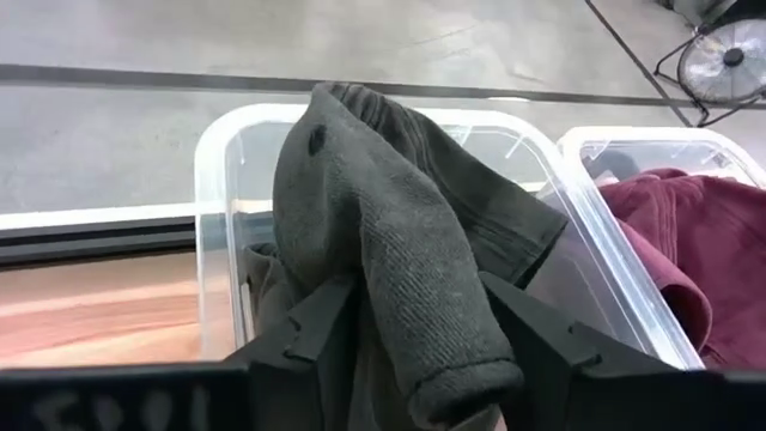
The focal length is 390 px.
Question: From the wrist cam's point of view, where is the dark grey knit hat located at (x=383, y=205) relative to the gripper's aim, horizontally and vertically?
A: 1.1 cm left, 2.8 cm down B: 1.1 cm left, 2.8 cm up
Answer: B: 1.1 cm left, 2.8 cm up

